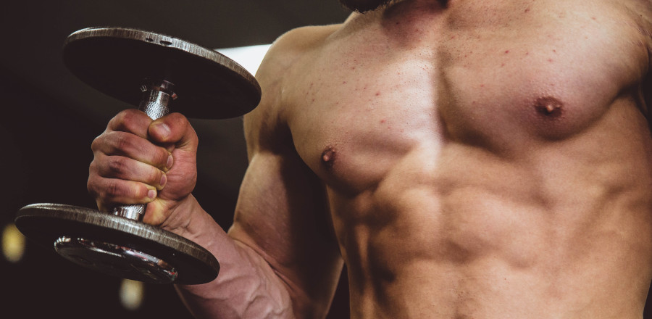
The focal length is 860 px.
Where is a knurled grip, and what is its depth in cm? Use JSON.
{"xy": [154, 111], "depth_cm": 83.2}
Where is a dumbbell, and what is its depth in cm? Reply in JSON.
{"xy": [153, 95], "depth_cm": 83.8}
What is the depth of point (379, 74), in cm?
94.6
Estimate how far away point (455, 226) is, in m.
0.839
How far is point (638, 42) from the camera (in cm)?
82.9
